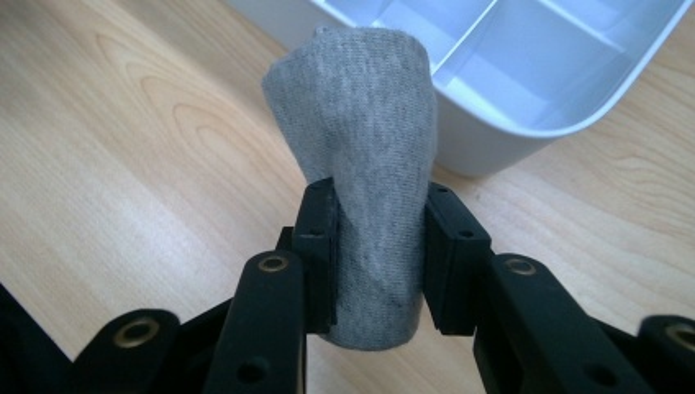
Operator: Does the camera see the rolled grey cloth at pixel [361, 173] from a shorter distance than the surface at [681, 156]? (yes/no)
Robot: Yes.
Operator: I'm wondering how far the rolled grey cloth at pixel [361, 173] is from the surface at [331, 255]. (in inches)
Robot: 0.8 inches.
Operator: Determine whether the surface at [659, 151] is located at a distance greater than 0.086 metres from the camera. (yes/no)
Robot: Yes.
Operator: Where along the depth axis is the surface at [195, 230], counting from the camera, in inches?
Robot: 8.0 inches.
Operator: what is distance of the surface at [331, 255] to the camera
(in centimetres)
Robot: 7.9 centimetres.
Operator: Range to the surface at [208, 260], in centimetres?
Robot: 19.9 centimetres.
